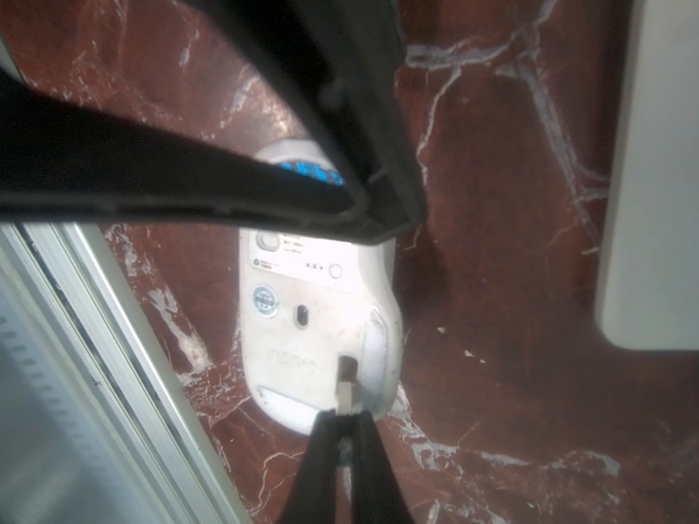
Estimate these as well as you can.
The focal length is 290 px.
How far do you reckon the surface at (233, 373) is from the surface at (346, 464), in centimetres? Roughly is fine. About 11 cm.
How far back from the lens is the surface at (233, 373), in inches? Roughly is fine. About 7 in.
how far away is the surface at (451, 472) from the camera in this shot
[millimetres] About 155 mm.
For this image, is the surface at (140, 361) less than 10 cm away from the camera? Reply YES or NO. NO.
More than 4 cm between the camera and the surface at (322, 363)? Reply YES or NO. YES.
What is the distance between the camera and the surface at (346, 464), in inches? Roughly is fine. About 3 in.
